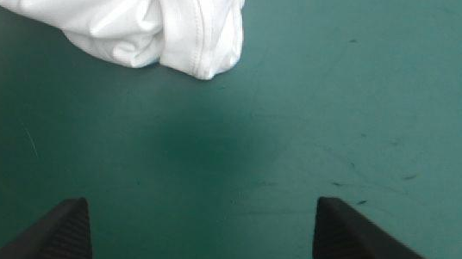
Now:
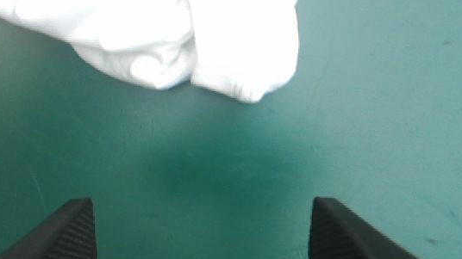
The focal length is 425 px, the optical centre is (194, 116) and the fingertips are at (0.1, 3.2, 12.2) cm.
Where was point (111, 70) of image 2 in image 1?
[96, 52]
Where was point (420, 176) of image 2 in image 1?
[330, 137]
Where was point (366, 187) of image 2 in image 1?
[290, 145]
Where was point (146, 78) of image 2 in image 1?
[125, 59]
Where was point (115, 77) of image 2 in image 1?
[99, 58]
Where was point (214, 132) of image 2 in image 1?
[176, 102]
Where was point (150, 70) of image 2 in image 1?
[128, 53]
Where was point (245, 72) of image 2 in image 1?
[201, 56]
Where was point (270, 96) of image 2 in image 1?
[220, 76]
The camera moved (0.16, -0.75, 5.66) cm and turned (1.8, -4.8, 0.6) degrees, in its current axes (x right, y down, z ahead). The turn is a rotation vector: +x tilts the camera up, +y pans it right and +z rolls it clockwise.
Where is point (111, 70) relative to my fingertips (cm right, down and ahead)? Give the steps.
In image 1: (96, 52)
Lens distortion: small
Without the rotation = (96, 52) rotated by (-1.8, 4.8, -0.6) degrees = (133, 67)
Shift in x = 133 - 111 = 22 px
Pixels from centre = 133 - 194 = -61 px
Depth = (focal length × move right - pixels from centre × move ahead) / shift = (425 × 0.16 - (-61) × 5.66) / 22 = (68 - (-345.26)) / 22 = 413.26 / 22 = 18.8 cm
Right of the camera = (x - centre x) × depth / focal length = (111 - 194) × 18.8 / 425 = -3.7 cm
Down from the camera = (y - centre y) × depth / focal length = (70 - 116) × 18.8 / 425 = -2.0 cm
From the fingertips = (right, down, depth) - fingertips = (-3.7, -2.0, 18.8) - (0.1, 3.2, 12.2) = (-3.8, -5.2, 6.6) cm
Between the fingers? no
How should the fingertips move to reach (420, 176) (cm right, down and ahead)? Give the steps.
In image 1: (330, 137)
Lens distortion: small
Without the rotation = (330, 137) rotated by (-1.8, 4.8, -0.6) degrees = (371, 150)
Shift in x = 371 - 420 = -49 px
Pixels from centre = 371 - 194 = 177 px
Depth = (focal length × move right - pixels from centre × move ahead) / shift = (425 × 0.16 - 177 × 5.66) / (-49) = (68 - 1001.82) / (-49) = -933.82 / (-49) = 19.1 cm
Right of the camera = (x - centre x) × depth / focal length = (420 - 194) × 19.1 / 425 = 10.2 cm
Down from the camera = (y - centre y) × depth / focal length = (176 - 116) × 19.1 / 425 = 2.7 cm
From the fingertips = (right, down, depth) - fingertips = (10.2, 2.7, 19.1) - (0.1, 3.2, 12.2) = (10.1, -0.5, 6.9) cm
Between the fingers? no
